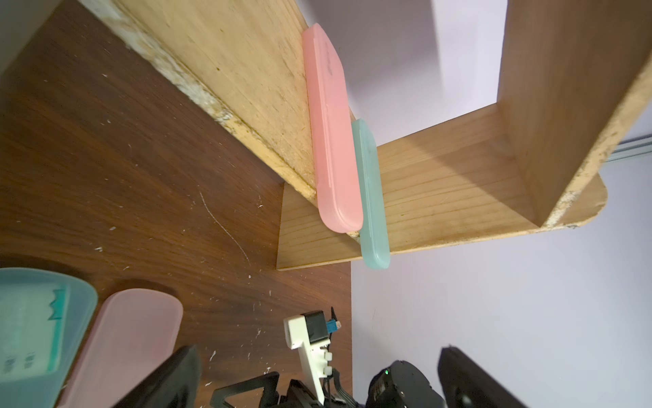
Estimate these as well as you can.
Query: i need the depth for the point at [60, 136]
Result: The camera is 22.8 cm from the point at [60, 136].
Query: Which sits closer to the camera, the point at [176, 190] or the pink pencil case @ [334, 134], in this frame?
Result: The pink pencil case @ [334, 134] is nearer.
Query: Give me the difference in range between the point at [548, 362] and the point at [451, 20], the first being farther.
Result: The gap is 14.4 cm.
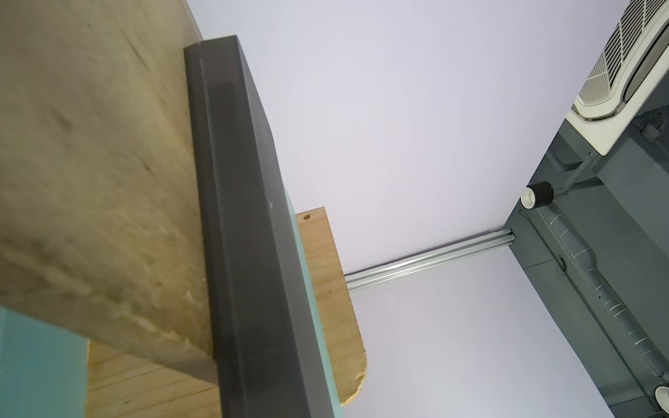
Query: i need the depth for the point at [529, 113]
Result: The camera is 54.3 cm from the point at [529, 113].
Query: Which sits closer to the camera, the black case @ [252, 245] or the point at [414, 41], in this frame?
Result: The black case @ [252, 245] is nearer.
Query: Give me the difference in range between the point at [457, 406] and the point at [132, 234], the first being farther.
Result: The gap is 50.9 cm.
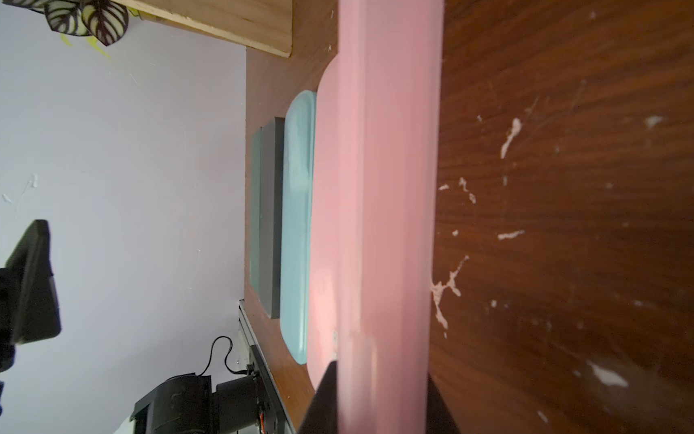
Query: i need the depth for the point at [72, 281]
Result: The camera is 57.0 cm from the point at [72, 281].
Query: Which sits closer to the camera, the point at [519, 134] or the point at [635, 87], in this frame?
Result: The point at [635, 87] is nearer.
Query: Give me the difference in range between the point at [465, 249] and the point at [677, 119], the first being farther.
Result: The gap is 5.0 cm.
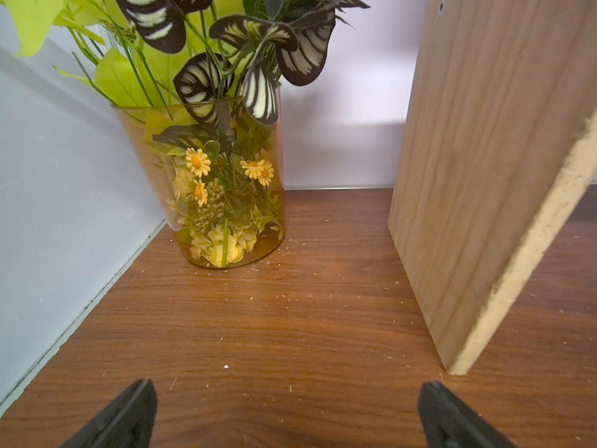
Query: i need the depth for the shelf side panel @ [498, 175]
Result: The camera is 14.2 cm from the shelf side panel @ [498, 175].
Query: Which sits closer to the camera, the point at [1, 159] or the point at [205, 53], in this frame?
Result: The point at [205, 53] is nearer.
Query: Give me the difference in range between the point at [322, 148] and the point at [177, 345], the first being farther.
Result: The gap is 22.9 cm.
